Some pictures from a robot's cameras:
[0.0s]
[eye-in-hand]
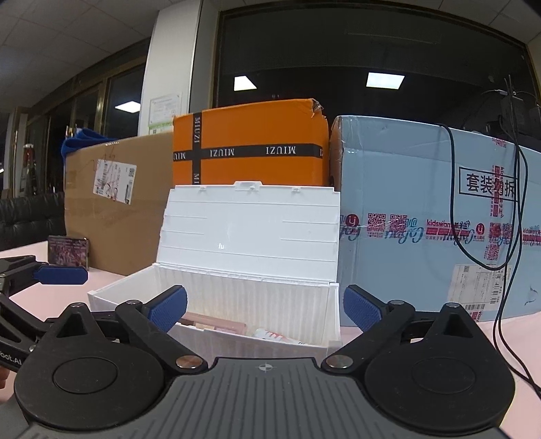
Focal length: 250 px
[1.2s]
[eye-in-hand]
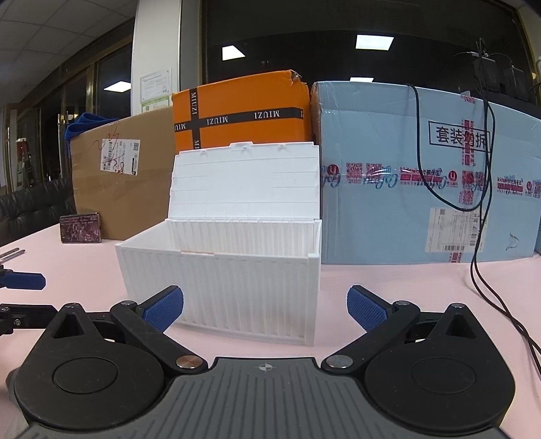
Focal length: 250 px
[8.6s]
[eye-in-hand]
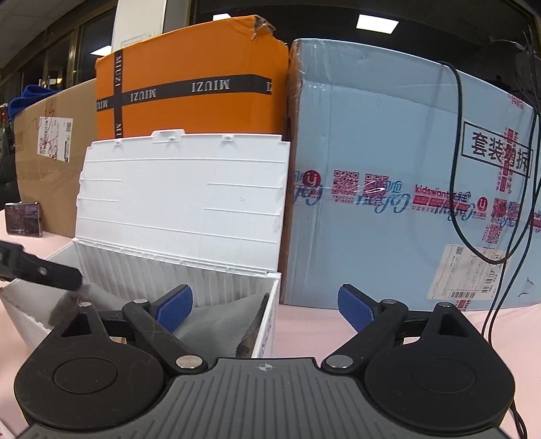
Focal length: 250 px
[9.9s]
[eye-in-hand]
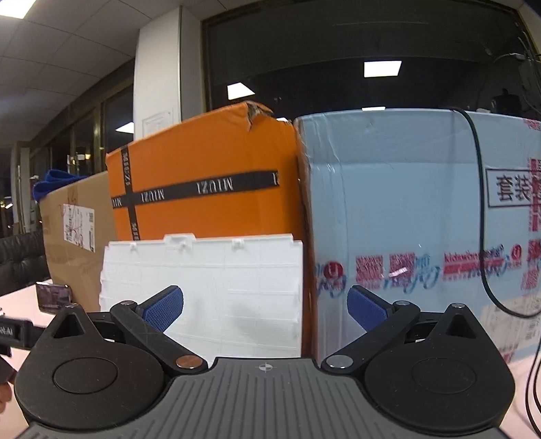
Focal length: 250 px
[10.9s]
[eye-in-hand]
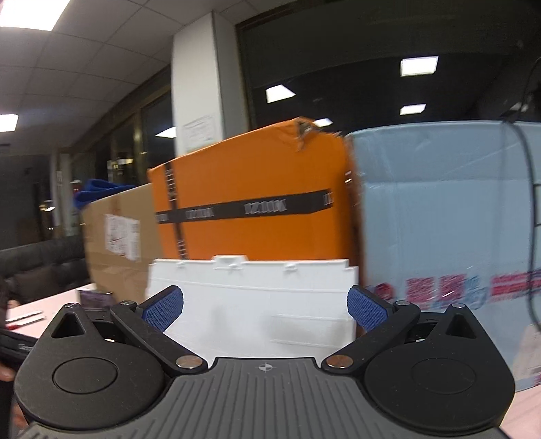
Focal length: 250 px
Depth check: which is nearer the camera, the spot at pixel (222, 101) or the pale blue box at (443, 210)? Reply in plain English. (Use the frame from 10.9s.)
The pale blue box at (443, 210) is closest.
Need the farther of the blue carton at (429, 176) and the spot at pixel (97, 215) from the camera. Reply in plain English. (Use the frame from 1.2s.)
The spot at pixel (97, 215), by depth.
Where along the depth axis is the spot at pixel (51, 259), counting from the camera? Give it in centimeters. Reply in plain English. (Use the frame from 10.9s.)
The camera is 143.7 cm from the spot at pixel (51, 259).
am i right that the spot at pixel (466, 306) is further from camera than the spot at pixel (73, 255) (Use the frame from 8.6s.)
Yes
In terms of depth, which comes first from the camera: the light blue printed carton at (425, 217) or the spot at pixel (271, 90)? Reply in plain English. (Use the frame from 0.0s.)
It looks like the light blue printed carton at (425, 217) is nearer.
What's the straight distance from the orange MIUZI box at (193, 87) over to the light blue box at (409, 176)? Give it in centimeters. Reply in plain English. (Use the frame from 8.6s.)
Around 21.1 cm, point to point.
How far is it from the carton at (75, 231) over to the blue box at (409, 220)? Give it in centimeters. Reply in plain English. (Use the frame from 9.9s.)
52.1 cm or so.
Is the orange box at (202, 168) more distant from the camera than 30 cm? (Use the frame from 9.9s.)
No
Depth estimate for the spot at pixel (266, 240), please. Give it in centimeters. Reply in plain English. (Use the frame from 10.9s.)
The depth is 20.4 cm.
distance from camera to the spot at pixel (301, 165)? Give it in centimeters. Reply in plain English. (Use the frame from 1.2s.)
It's roughly 31.4 cm from the lens.
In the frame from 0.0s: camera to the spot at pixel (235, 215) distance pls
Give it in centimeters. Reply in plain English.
The camera is 28.3 cm from the spot at pixel (235, 215).
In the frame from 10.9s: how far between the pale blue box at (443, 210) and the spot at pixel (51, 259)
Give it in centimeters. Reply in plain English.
Looks like 226.2 cm.
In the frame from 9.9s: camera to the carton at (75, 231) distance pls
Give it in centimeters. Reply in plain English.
I'd estimate 38.3 cm.
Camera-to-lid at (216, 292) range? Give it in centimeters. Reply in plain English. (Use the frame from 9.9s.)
Looks like 18.3 cm.
